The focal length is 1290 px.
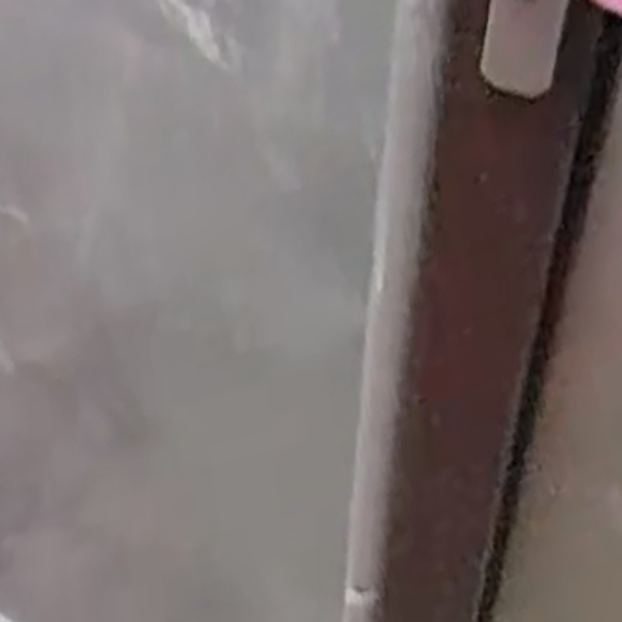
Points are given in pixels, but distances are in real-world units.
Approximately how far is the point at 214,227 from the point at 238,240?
17 mm

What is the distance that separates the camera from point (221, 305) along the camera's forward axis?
0.836 meters

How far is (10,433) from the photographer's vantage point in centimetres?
102.2

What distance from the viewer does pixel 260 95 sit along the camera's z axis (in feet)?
2.298

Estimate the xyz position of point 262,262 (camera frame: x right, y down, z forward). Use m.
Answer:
(-0.030, -0.029, 0.801)

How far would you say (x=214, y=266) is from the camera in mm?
821

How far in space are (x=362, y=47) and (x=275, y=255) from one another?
0.583 feet

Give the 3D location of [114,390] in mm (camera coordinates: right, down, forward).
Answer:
(-141, 57, 918)

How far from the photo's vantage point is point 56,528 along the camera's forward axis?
105.6 centimetres

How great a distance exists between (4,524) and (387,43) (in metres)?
0.624

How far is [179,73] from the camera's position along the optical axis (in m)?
0.717

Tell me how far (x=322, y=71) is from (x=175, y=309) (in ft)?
0.791

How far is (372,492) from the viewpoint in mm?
821

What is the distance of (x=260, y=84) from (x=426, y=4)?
0.388 ft

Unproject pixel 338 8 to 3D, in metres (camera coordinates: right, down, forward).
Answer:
(0.012, -0.145, 0.637)

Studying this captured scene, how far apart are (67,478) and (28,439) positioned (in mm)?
44

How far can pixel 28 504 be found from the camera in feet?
3.458

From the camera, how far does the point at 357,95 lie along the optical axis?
67.3cm
